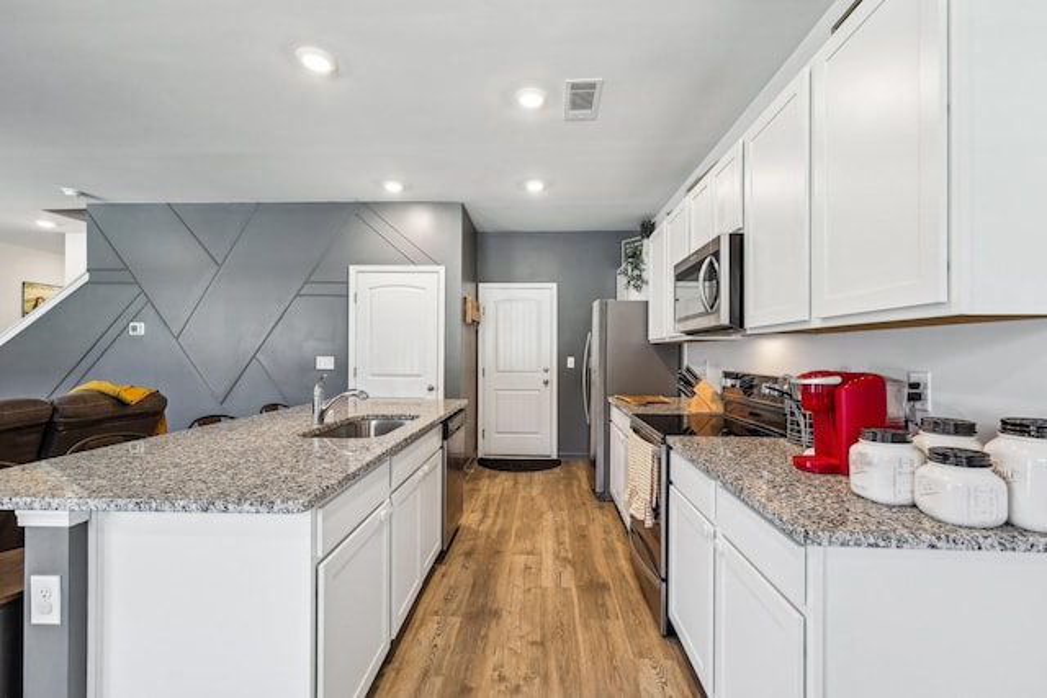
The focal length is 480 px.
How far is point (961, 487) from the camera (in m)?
1.003
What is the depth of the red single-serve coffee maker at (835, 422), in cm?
144.3
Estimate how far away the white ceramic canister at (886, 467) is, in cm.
115.5
